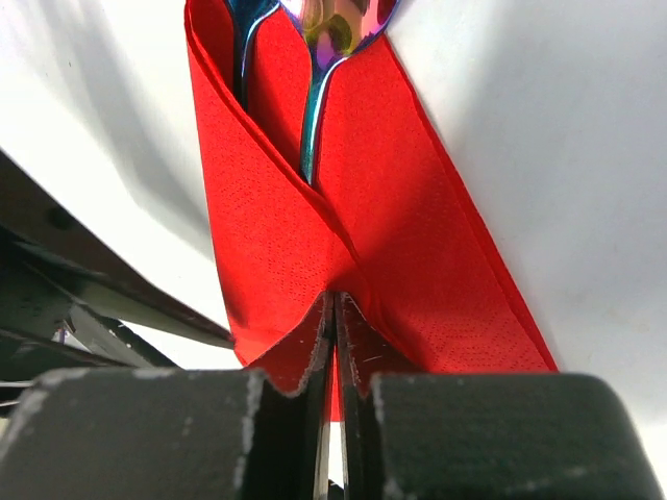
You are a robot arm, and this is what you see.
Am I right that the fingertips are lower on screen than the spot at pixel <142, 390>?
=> nope
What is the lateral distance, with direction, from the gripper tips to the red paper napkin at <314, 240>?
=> 0.5 cm to the left
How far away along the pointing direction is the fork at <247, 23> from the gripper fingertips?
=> about 2.5 cm
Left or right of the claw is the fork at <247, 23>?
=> left
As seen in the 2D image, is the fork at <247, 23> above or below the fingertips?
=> above
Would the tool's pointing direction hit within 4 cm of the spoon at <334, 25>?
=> nope
